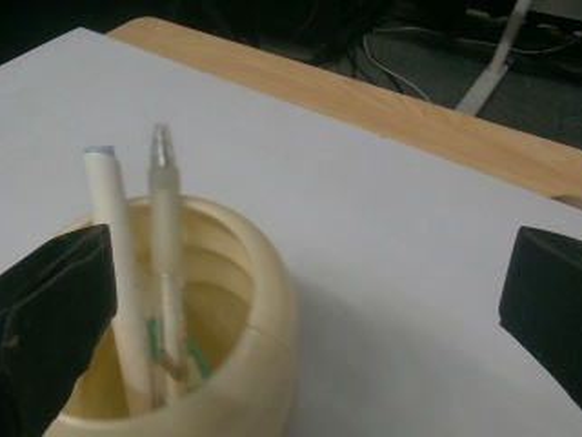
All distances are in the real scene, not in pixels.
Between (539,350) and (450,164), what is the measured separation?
25.1cm

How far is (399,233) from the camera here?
10.47 inches

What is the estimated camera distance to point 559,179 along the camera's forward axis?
12.99 inches

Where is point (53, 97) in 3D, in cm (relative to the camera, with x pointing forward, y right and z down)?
(37.1, -23.3, -11.9)

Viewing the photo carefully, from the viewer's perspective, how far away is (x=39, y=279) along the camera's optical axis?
61 mm

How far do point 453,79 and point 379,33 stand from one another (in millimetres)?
440

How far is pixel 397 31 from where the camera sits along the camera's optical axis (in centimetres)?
178.9

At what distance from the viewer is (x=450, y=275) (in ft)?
0.807

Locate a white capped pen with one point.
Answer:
(119, 246)

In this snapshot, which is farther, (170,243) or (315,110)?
(315,110)

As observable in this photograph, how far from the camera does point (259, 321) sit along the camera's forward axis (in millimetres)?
120

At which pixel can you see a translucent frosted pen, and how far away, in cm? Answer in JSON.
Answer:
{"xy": [166, 254], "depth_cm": 14.4}

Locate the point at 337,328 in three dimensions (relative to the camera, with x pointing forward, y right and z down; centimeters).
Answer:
(22.2, 2.6, 6.2)

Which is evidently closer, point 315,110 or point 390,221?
point 390,221

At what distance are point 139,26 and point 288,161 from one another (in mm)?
352

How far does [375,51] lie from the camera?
168.9 cm

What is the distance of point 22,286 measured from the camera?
5.8cm

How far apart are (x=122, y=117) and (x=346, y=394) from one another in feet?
0.970
